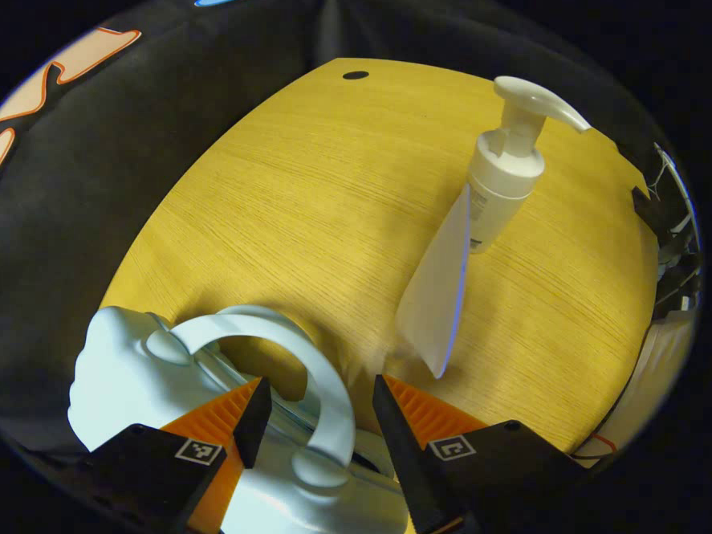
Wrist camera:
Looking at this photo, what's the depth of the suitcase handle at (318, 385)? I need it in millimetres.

127 mm.

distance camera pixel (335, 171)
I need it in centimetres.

30.6 cm.

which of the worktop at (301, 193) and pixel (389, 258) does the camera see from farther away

The worktop at (301, 193).

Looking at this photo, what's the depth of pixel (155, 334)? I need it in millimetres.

125 mm.

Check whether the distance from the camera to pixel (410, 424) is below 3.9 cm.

No.

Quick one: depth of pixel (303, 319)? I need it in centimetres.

23.8 cm.

